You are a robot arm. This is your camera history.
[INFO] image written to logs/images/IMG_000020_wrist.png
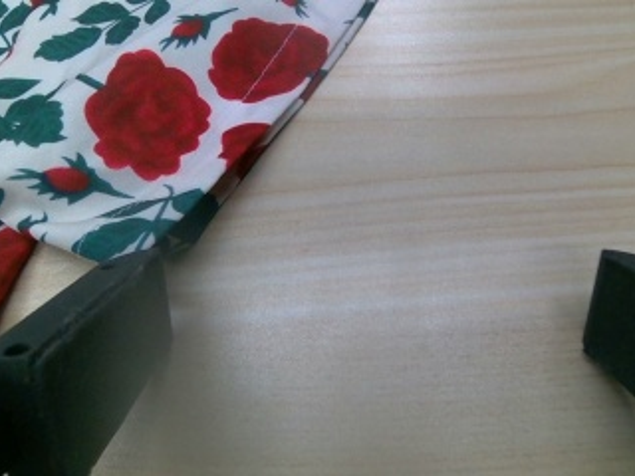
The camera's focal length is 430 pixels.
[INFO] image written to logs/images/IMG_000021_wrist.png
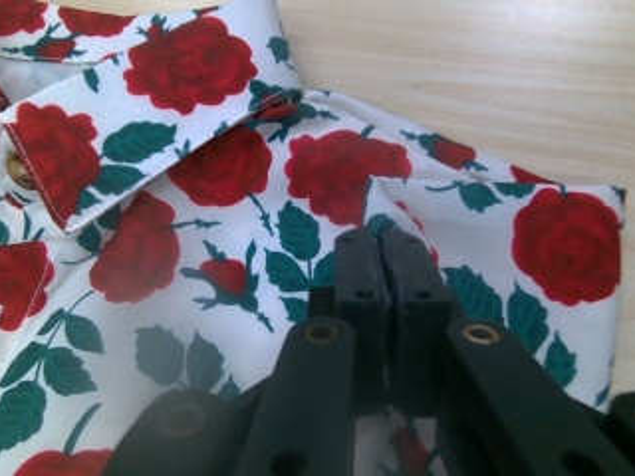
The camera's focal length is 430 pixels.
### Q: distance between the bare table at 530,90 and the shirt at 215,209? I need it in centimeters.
roughly 12.1 centimetres

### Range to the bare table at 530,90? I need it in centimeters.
roughly 15.4 centimetres

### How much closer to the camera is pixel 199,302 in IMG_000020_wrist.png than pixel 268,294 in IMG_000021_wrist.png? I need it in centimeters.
3.6 centimetres

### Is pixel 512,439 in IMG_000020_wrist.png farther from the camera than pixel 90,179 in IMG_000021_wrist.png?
no

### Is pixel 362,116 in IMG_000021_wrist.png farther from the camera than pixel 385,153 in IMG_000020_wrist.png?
yes

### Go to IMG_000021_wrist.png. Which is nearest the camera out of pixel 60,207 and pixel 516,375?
pixel 516,375

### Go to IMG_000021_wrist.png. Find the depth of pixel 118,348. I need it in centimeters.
roughly 13.6 centimetres

